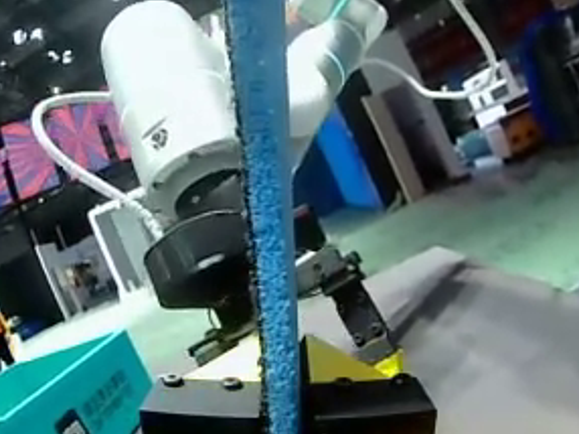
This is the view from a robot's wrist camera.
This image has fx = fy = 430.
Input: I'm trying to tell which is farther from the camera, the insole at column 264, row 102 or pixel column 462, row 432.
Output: pixel column 462, row 432
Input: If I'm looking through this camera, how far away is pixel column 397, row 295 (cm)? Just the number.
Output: 72.7
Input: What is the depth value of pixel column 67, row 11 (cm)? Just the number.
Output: 510.6
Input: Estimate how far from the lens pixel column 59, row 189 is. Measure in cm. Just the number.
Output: 631.0
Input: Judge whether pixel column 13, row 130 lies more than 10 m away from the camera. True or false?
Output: false
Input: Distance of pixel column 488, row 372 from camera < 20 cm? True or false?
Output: false
